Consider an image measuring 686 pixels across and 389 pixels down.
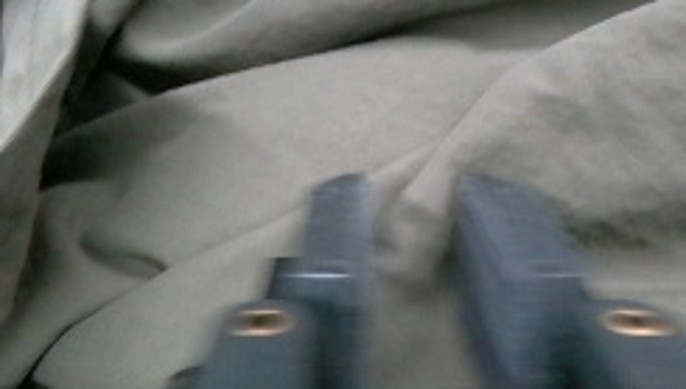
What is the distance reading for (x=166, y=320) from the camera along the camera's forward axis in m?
0.118

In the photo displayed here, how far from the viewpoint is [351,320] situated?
0.251ft

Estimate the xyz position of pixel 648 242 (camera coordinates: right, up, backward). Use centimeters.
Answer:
(5.2, -0.8, -10.2)

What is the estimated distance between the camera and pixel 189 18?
16.1 centimetres

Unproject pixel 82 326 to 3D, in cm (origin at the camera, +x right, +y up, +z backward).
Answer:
(-5.2, -2.6, -12.4)

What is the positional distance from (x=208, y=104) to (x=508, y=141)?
0.234ft

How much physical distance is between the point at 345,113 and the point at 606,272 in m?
0.059

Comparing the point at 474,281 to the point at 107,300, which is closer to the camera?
the point at 474,281

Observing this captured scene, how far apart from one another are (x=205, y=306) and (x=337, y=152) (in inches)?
1.55

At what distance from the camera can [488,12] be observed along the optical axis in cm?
12.9

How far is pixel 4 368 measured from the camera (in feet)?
0.405

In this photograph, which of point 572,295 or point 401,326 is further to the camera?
point 401,326

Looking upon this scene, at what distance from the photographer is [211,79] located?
146mm

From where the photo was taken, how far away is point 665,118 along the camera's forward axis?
9.8cm

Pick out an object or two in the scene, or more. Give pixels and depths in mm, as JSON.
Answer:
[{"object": "garment", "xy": [611, 60], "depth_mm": 103}]

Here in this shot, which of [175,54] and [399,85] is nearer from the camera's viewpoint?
[399,85]

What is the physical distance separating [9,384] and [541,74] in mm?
118

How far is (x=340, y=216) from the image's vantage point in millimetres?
92
